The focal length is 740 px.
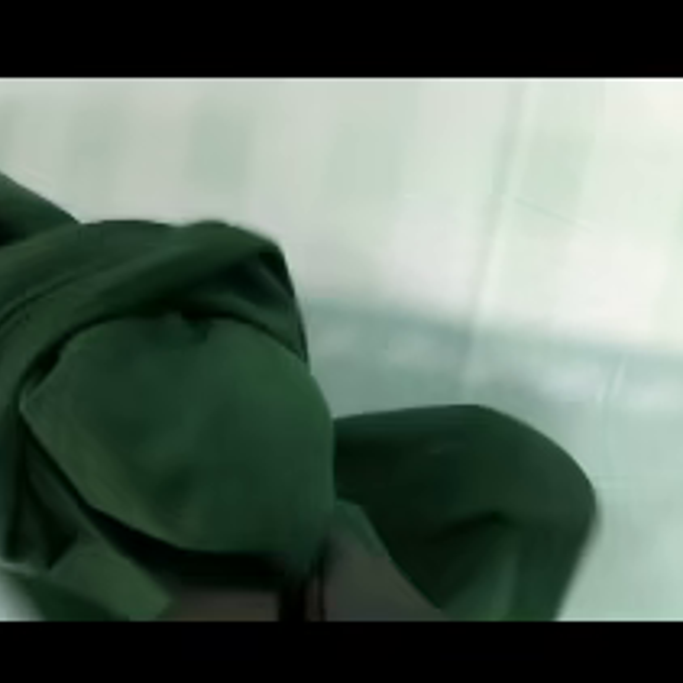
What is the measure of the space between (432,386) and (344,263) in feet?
0.234

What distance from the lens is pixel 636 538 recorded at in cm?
29.9

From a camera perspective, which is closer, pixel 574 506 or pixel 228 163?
pixel 574 506

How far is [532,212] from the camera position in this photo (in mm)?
326

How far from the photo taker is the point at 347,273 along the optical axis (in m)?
0.351

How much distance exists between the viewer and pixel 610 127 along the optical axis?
0.319 m

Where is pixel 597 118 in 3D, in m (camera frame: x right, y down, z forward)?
(0.104, -0.091, 0.321)

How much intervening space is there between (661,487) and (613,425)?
0.029 meters

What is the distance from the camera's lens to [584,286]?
31.6 centimetres

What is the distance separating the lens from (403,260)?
34.3 cm

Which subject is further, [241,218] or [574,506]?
[241,218]

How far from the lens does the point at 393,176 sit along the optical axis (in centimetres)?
34.8

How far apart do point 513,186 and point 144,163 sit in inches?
7.46

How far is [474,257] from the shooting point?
33.3 cm

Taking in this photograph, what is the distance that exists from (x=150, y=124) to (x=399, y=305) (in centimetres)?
16.8

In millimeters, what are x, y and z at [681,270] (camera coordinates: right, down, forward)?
(133, -27, 305)

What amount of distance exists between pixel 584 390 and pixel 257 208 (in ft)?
0.571

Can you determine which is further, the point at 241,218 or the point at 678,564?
the point at 241,218

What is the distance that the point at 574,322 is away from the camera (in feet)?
1.037

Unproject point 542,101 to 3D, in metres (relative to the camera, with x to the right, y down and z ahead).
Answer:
(0.084, -0.101, 0.329)
